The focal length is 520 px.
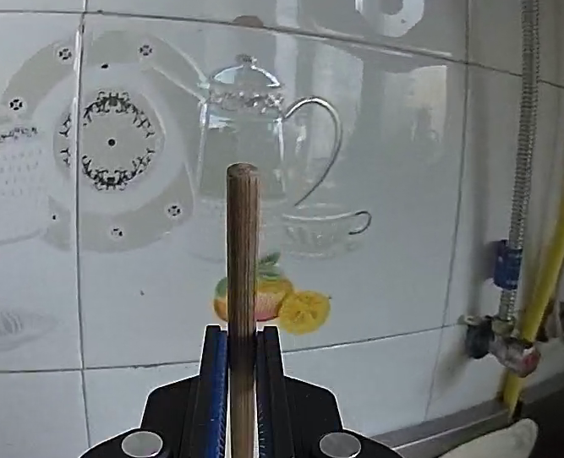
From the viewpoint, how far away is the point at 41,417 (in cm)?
34.5

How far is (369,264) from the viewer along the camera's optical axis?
43.6 centimetres

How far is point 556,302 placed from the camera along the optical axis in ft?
1.724

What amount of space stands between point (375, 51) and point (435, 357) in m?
0.296

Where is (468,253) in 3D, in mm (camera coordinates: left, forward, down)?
(-181, 484, 25)

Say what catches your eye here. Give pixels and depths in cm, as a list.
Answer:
- wooden chopstick (240, 256): 11.2 cm

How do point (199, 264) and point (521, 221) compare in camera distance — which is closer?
point (199, 264)

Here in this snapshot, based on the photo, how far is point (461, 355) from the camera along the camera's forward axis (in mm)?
510

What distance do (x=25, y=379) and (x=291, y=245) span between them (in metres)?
0.225

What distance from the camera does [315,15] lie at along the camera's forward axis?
0.373 m

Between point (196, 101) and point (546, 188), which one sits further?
point (546, 188)

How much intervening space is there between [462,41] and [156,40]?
0.907 ft

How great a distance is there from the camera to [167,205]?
35.5 cm

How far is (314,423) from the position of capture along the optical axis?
8.9 centimetres

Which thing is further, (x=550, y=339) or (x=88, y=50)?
(x=550, y=339)

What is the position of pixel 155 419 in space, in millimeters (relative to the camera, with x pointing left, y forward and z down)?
(23, 90, 35)

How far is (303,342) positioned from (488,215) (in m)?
0.222

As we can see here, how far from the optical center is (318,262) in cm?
41.5
